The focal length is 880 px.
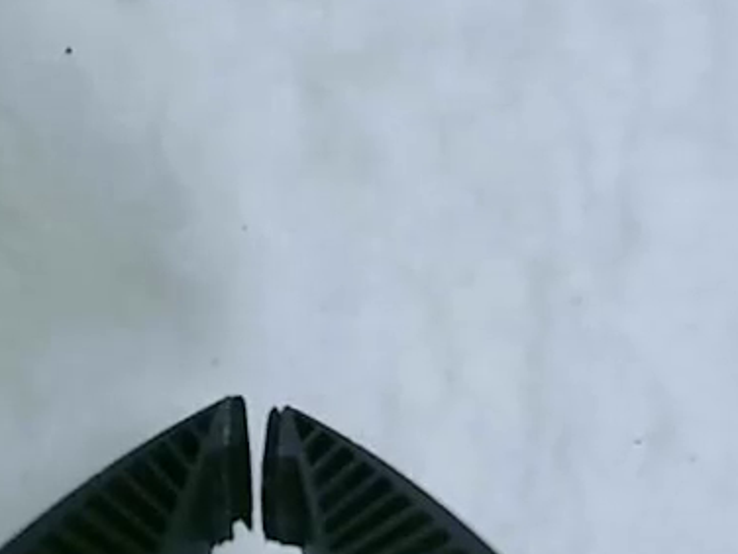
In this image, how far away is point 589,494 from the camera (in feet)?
0.507

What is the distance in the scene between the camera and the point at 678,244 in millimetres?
145

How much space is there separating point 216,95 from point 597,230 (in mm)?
63

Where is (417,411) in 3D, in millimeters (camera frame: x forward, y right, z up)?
(149, 8, -23)

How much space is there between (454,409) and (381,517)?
0.154 ft

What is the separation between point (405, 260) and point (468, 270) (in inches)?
0.40

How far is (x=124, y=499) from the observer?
0.105m

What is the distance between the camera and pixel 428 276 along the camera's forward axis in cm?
14.3

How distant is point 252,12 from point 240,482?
68 mm

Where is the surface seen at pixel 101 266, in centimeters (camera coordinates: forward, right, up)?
(13.9, -4.3, 0.2)

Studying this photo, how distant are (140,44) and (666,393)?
10.1cm

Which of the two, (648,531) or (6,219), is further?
(648,531)

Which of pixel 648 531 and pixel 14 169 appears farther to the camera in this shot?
pixel 648 531

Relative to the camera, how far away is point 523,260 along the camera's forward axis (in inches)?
5.67

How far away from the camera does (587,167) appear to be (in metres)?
0.141

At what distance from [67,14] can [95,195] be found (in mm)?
27

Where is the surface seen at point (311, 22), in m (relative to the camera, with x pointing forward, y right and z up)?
(0.133, -0.009, 0.038)

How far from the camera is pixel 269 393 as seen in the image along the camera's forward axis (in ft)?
0.479

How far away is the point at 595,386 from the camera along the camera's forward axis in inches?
5.90

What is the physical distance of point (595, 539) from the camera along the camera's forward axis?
0.514 feet
